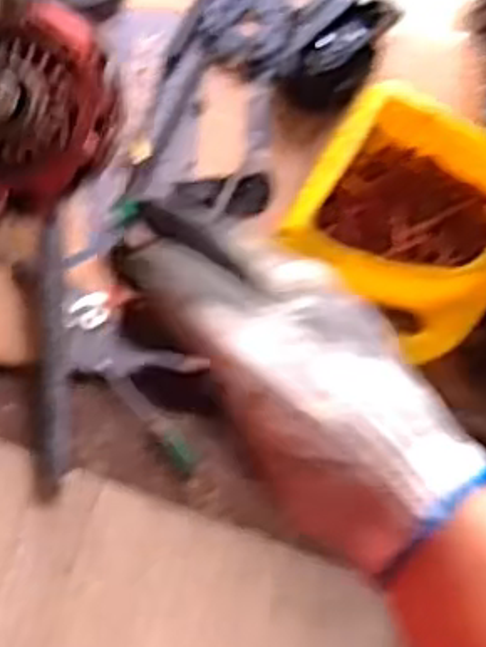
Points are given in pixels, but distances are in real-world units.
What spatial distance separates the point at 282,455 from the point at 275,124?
643 millimetres

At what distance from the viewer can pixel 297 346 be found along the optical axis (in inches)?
13.42

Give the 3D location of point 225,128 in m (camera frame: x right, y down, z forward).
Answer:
(-0.017, -0.189, 0.958)

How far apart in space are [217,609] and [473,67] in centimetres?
56.2

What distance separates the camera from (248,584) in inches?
34.52

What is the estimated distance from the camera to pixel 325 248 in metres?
0.858

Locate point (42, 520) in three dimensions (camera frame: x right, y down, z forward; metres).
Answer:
(-0.170, 0.165, 0.858)

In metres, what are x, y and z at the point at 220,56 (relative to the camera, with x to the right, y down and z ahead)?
(-0.022, -0.266, 0.982)

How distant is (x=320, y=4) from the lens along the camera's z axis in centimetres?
94.9

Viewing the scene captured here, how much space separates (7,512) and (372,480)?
0.580 metres

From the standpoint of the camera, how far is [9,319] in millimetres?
892

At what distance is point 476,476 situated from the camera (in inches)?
13.77

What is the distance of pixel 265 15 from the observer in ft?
3.260

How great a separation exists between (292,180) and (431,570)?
62.8 cm

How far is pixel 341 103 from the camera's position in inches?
37.07

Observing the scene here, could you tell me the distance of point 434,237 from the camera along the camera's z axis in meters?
0.931
